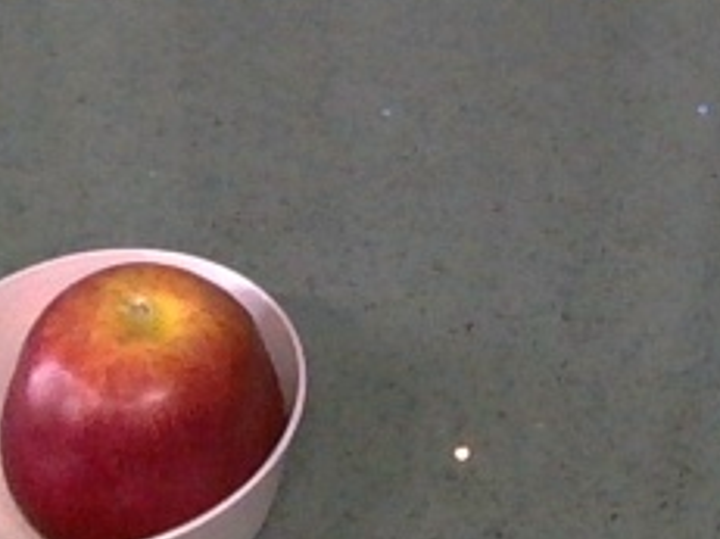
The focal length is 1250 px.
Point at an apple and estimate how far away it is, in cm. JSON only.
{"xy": [148, 406], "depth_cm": 33.7}
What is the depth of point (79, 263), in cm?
42.0
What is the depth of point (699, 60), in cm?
62.4
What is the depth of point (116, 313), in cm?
35.0
